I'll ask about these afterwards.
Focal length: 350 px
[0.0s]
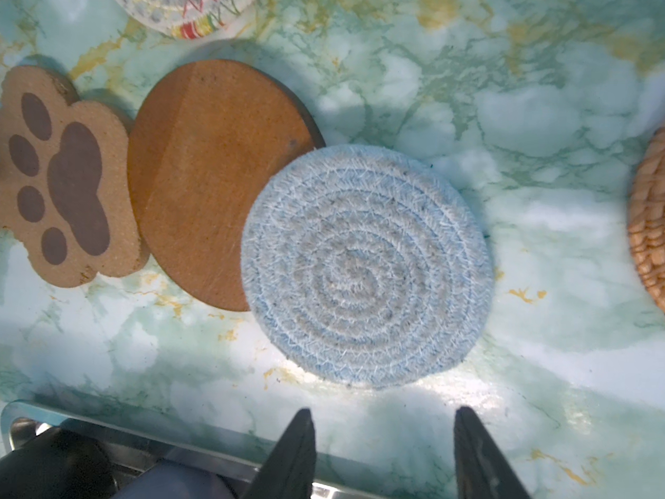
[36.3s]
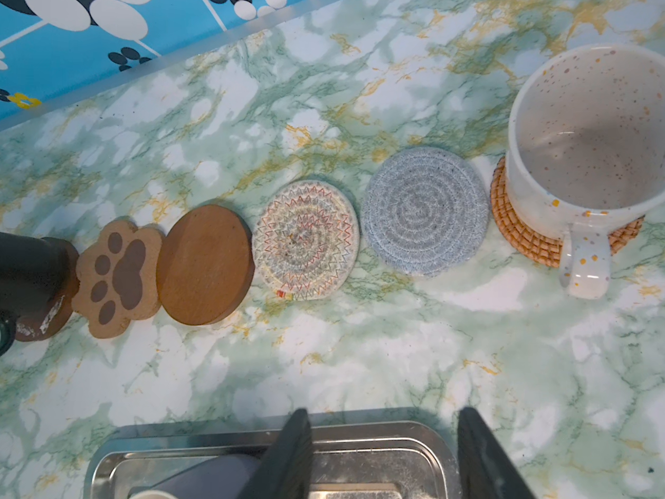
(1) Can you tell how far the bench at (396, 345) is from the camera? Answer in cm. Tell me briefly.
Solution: The camera is separated from the bench at (396, 345) by 28.6 cm.
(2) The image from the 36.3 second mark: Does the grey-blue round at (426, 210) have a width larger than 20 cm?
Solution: No.
